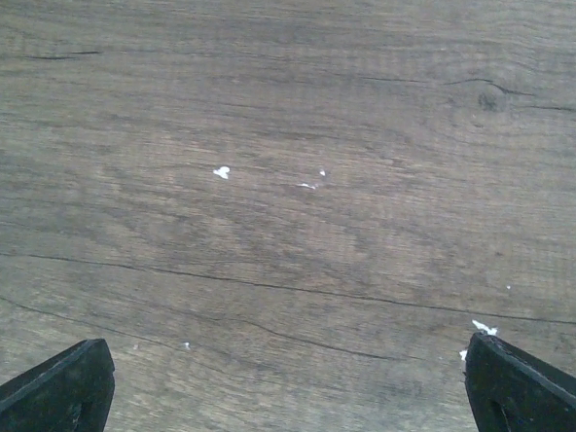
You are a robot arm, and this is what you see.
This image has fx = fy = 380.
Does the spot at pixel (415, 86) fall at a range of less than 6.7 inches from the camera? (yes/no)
No

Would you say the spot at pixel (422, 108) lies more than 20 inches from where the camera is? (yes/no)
No

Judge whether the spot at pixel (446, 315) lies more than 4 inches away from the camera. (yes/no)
Yes

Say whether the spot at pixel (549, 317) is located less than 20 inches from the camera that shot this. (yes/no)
Yes

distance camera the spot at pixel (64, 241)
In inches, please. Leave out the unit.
9.3

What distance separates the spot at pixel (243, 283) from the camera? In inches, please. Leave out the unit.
9.1

